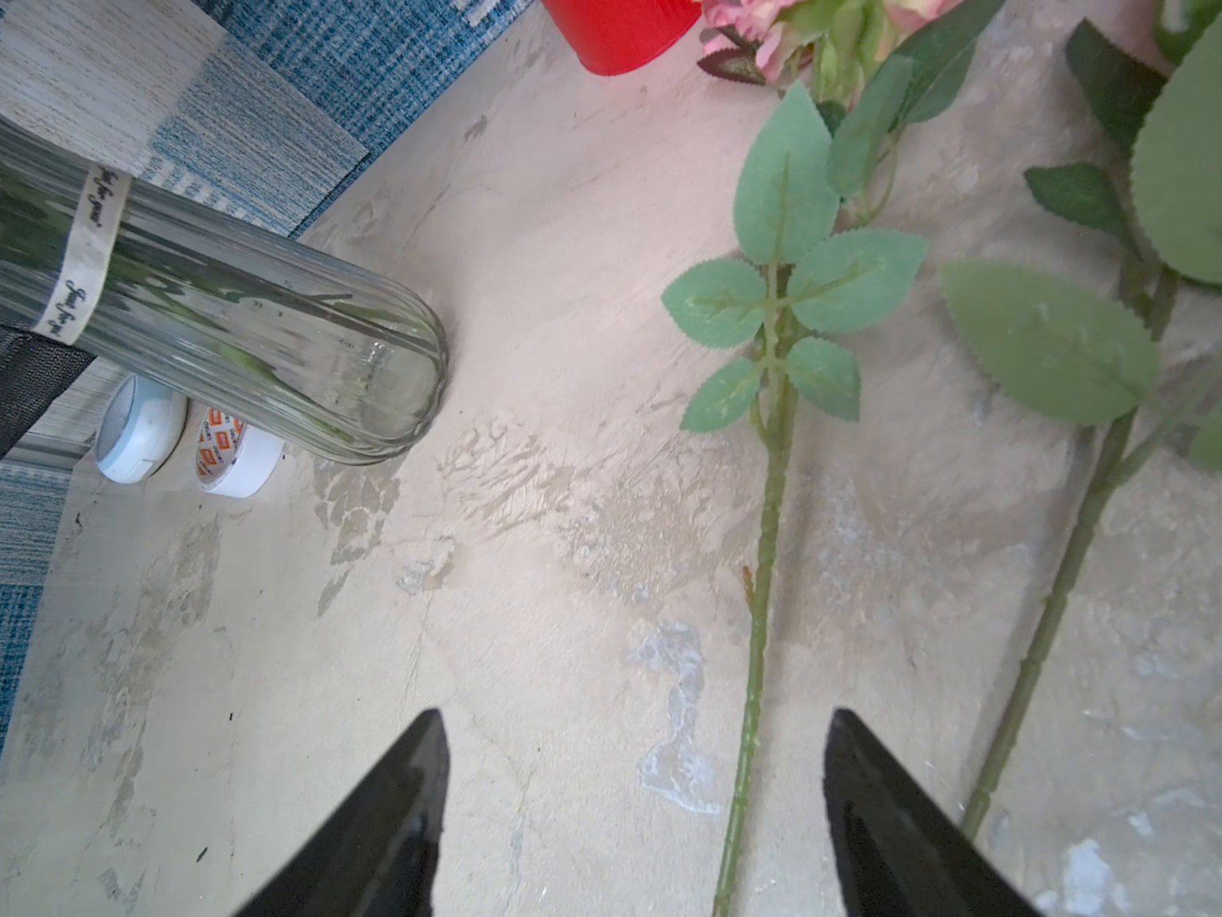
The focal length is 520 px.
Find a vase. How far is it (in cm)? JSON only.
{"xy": [263, 326], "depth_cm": 24.6}
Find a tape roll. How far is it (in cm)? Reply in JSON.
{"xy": [237, 453], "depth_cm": 37.7}
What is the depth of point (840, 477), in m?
0.182
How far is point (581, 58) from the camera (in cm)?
30.9
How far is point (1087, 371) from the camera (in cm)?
13.8
